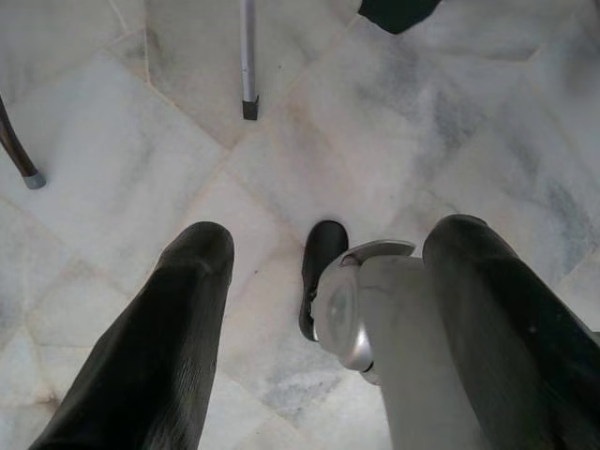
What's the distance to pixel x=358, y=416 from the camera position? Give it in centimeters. 62.0 cm.
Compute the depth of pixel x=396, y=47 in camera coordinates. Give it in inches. 23.6 in.
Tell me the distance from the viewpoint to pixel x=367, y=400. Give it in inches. 24.4 in.
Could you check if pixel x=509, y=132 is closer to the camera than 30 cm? No.
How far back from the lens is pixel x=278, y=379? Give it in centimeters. 61.3 cm.
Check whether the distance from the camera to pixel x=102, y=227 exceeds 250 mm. Yes.
